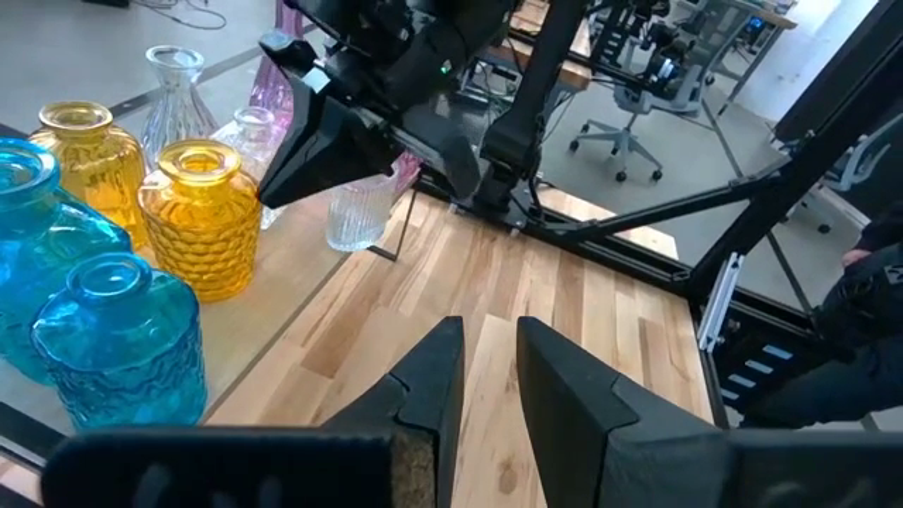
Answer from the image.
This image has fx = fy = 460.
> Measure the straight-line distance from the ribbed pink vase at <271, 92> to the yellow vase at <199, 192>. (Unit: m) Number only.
0.23
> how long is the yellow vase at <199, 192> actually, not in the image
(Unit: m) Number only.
0.11
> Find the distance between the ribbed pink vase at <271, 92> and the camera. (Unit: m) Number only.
0.45
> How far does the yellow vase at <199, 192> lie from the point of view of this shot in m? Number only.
0.27
